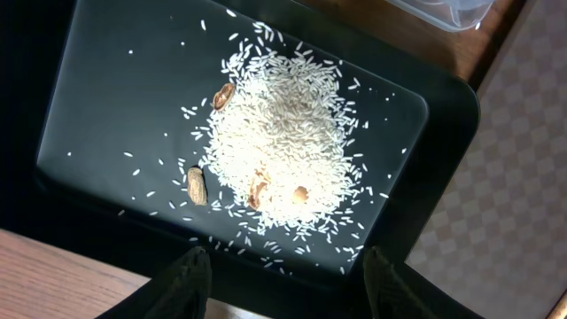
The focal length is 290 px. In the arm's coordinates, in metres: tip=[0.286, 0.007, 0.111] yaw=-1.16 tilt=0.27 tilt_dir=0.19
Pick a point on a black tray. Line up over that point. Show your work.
Black tray: at (436, 111)
Where the gripper would land: (275, 178)
Gap right in the image ~ 0.112 m
Gap up in the image ~ 0.048 m
Image right, in the arm's axes = (cos(yaw), sin(yaw)) = (cos(-1.16), sin(-1.16)) = (0.399, -0.917)
Image up, in the arm's axes = (-sin(yaw), cos(yaw)) = (0.917, 0.399)
Move = gap right * image right + gap up * image up = 0.112 * (0.399, -0.917) + 0.048 * (0.917, 0.399) = (0.089, -0.084) m
Goal = tip + move = (0.286, 0.007) + (0.089, -0.084) = (0.375, -0.077) m
Length of the move = sqrt(0.089**2 + (-0.084)**2) = 0.122 m
Lined up to begin with (within 0.02 m)? 0.122 >= 0.02, so no
